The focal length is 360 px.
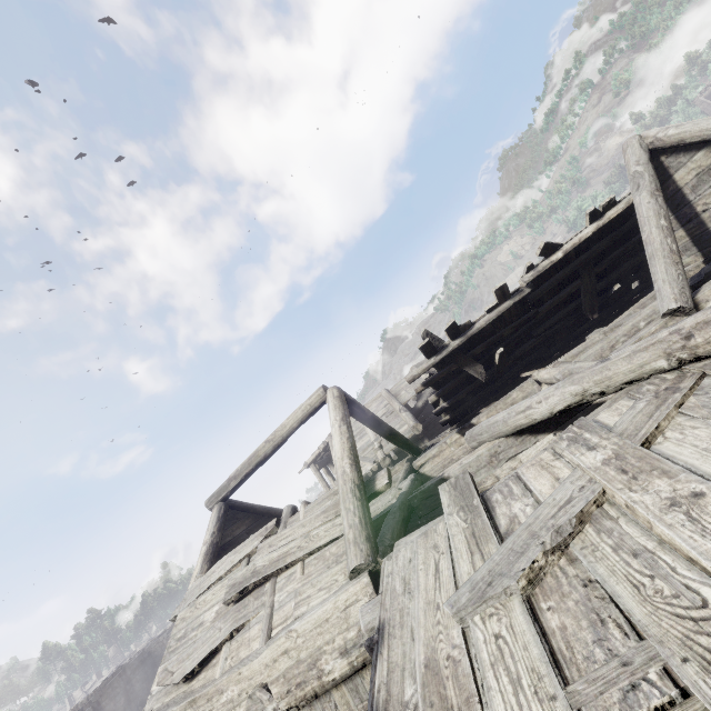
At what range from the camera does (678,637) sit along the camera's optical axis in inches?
70.9

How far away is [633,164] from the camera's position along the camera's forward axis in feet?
25.1

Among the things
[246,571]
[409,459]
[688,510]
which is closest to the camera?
[688,510]

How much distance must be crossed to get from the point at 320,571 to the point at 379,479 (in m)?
1.67

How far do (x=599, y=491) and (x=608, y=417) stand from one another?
1.35 m

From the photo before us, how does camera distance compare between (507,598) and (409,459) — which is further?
(409,459)

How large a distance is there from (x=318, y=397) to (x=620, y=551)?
24.3 ft

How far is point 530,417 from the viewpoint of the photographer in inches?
222

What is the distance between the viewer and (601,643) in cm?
208

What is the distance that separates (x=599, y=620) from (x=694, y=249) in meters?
10.5

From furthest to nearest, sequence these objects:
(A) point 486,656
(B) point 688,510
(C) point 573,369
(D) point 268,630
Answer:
(C) point 573,369 > (D) point 268,630 > (A) point 486,656 > (B) point 688,510

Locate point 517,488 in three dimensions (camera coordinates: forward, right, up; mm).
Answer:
(3957, 1799, -1478)

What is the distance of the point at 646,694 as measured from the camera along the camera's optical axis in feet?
5.79

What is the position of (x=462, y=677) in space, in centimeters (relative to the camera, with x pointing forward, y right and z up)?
(246, 74, -223)

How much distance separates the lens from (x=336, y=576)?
502 cm

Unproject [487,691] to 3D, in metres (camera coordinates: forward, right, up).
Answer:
(2.27, 0.84, -2.15)

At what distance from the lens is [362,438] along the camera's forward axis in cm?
2020

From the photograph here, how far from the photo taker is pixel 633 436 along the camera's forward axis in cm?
328

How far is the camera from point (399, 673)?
114 inches

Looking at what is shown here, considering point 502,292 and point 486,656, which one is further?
point 502,292

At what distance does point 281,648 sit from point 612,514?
4.51m

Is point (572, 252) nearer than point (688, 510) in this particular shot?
No

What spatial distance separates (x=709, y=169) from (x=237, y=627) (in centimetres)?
1219
